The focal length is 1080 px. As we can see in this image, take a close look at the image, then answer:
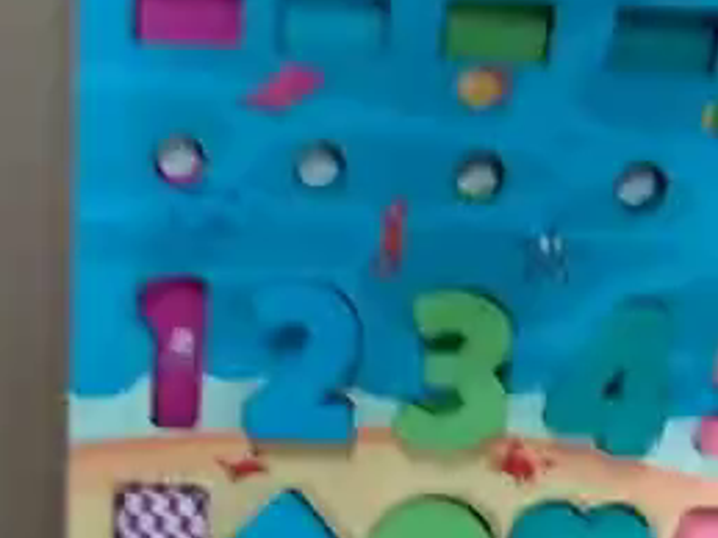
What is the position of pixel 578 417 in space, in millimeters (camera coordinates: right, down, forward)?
(53, 37, 276)

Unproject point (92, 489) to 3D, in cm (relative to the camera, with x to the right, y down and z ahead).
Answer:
(-6.6, 5.5, 26.0)

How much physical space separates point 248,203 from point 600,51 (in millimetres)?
86

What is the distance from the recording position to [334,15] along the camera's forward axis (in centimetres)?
25.6

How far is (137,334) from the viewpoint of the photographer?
0.256 meters

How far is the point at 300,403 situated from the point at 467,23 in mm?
94

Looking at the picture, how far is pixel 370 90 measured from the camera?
0.259m

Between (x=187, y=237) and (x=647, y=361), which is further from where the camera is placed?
(x=647, y=361)

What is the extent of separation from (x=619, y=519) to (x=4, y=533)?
0.157 meters

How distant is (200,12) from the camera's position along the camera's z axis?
9.84 inches

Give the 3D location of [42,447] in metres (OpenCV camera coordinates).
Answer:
(-0.080, 0.045, 0.263)

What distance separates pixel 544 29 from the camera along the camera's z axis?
0.263m

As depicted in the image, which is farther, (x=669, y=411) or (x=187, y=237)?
(x=669, y=411)

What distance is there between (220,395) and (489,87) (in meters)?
0.094

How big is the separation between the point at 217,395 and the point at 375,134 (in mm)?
71

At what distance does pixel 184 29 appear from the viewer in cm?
25.0

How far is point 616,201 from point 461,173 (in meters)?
0.038

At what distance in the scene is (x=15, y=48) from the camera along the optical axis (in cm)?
24.9

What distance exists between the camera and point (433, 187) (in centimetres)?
26.4

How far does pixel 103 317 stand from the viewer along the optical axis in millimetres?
255
